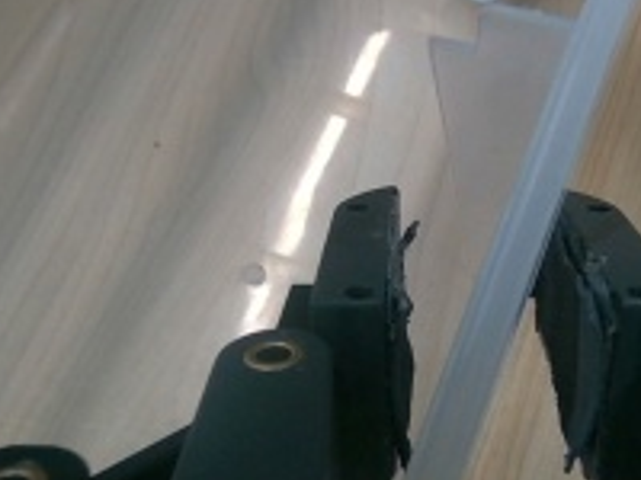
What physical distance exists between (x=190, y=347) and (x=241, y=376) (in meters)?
0.117

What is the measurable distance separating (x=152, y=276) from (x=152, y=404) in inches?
1.35

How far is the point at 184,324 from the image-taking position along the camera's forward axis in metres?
0.185

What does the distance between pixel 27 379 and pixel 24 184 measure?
58mm

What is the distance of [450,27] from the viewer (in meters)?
0.201

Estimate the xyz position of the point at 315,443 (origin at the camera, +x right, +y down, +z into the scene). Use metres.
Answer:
(0.000, 0.018, 0.061)

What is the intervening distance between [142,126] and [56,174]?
0.028 m

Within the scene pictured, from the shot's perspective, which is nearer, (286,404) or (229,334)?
(286,404)

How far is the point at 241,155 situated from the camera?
20.1 cm

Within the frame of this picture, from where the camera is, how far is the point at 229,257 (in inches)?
7.47

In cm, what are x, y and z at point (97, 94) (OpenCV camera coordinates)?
(-6.6, -4.4, 22.1)

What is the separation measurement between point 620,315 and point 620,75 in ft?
0.443

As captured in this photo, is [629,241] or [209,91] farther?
[209,91]

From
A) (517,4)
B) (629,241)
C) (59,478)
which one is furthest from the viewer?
(517,4)

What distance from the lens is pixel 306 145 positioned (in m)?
0.197

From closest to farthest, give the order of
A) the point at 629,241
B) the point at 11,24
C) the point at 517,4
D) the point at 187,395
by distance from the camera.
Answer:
the point at 629,241 → the point at 187,395 → the point at 517,4 → the point at 11,24

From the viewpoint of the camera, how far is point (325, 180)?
19.2 cm

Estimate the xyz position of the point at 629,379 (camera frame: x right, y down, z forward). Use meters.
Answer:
(0.033, 0.015, 0.070)

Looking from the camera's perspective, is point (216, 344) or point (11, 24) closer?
point (216, 344)

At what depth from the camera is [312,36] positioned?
0.211 meters

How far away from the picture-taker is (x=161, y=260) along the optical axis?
0.637 feet

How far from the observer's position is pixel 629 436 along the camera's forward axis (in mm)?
72
